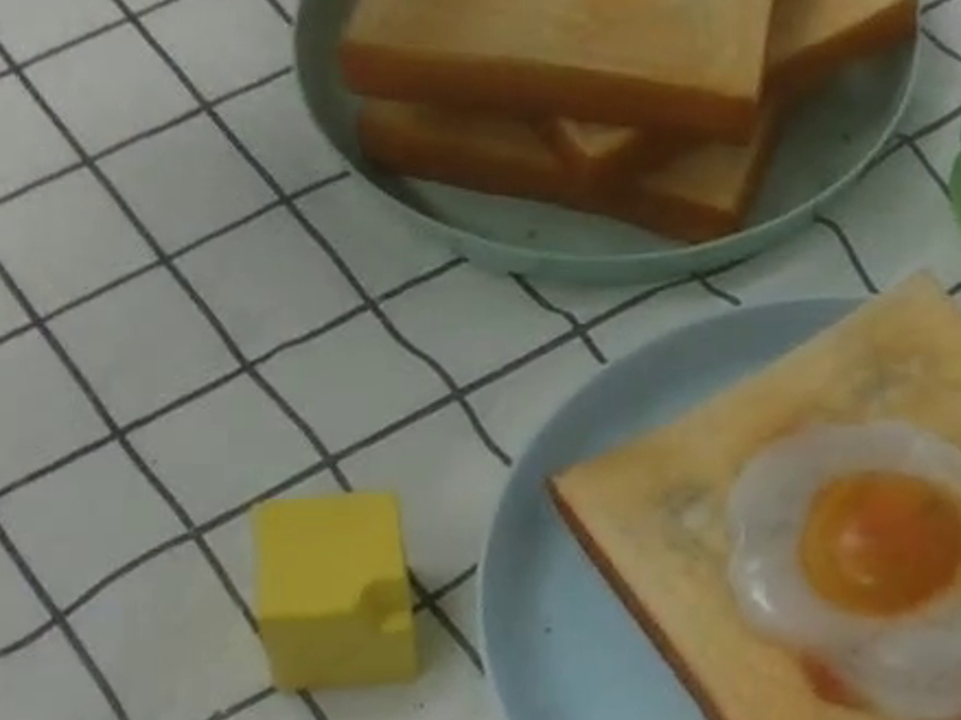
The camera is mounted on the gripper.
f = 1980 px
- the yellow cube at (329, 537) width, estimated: 3.5 cm.
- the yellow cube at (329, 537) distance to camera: 47.6 cm.
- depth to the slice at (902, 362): 50.9 cm.
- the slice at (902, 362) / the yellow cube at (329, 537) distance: 15.3 cm.
